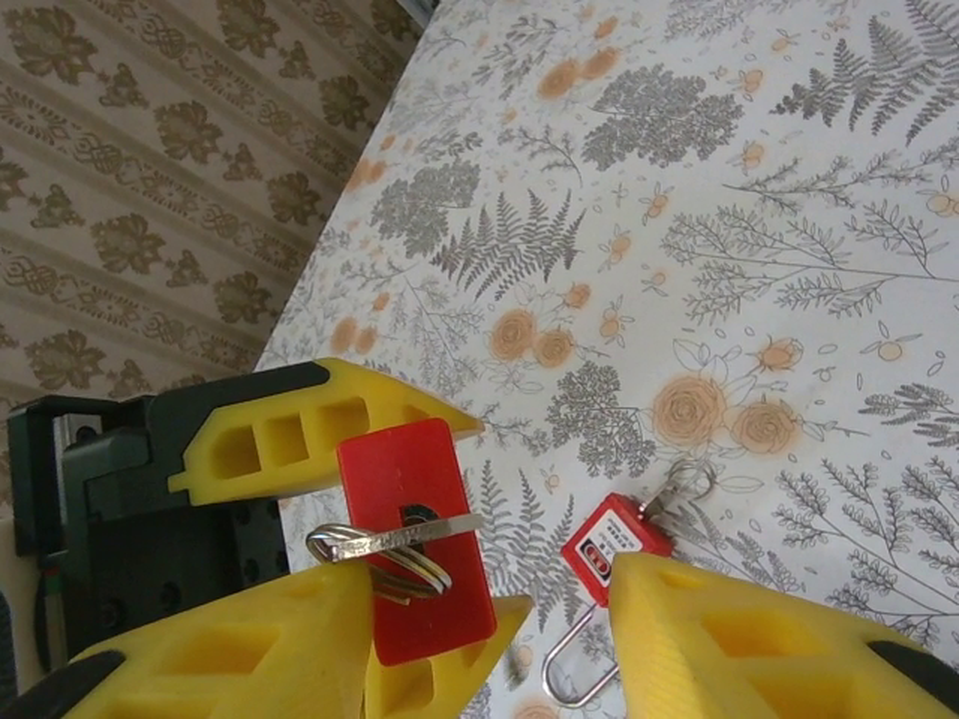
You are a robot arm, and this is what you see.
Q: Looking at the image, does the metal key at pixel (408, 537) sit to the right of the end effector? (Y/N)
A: N
